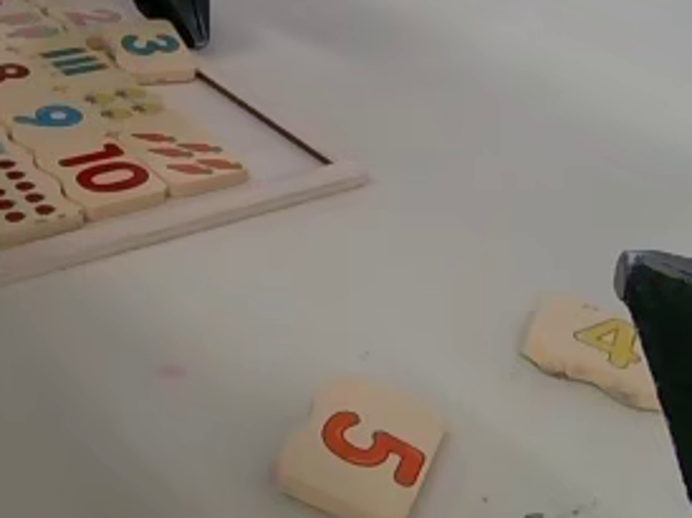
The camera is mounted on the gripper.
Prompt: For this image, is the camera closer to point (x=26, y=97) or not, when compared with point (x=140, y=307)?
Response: no

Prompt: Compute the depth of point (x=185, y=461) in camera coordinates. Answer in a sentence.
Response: In this image, the depth of point (x=185, y=461) is roughly 19.9cm.

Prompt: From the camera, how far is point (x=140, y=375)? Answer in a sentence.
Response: The depth of point (x=140, y=375) is 21.7cm.

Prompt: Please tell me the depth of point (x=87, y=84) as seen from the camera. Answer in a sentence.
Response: In camera coordinates, point (x=87, y=84) has a depth of 32.6cm.

